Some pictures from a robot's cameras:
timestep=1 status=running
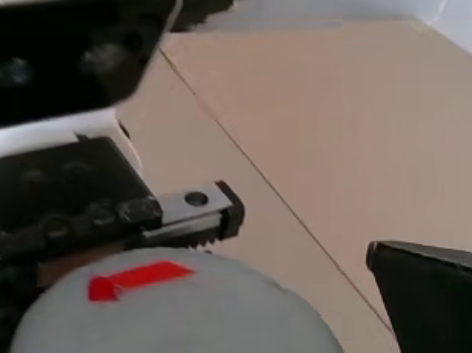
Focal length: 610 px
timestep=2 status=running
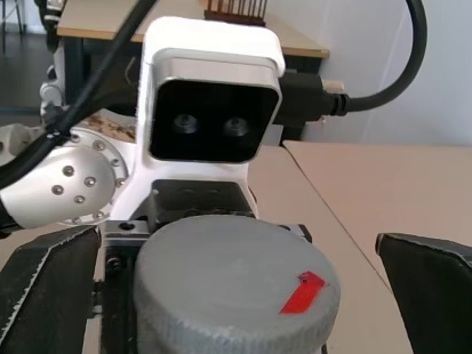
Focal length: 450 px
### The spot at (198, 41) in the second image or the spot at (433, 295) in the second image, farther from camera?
The spot at (198, 41) in the second image is the more distant one.

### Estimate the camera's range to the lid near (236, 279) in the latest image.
About 3.5 in from the camera.

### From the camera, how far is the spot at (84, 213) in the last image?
Its depth is about 9.5 in.

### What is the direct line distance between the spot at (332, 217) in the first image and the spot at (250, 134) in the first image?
I get 4.9 in.

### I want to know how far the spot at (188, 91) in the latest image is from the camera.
Roughly 5.3 in from the viewpoint.

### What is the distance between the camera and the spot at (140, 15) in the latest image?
It's 5.8 in away.

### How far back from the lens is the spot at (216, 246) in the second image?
The spot at (216, 246) in the second image sits about 3.9 in away.

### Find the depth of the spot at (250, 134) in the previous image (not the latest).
That's 22.3 in.

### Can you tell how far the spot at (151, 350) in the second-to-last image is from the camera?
It's about 3.4 in away.

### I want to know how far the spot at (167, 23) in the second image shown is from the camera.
5.7 in from the camera.

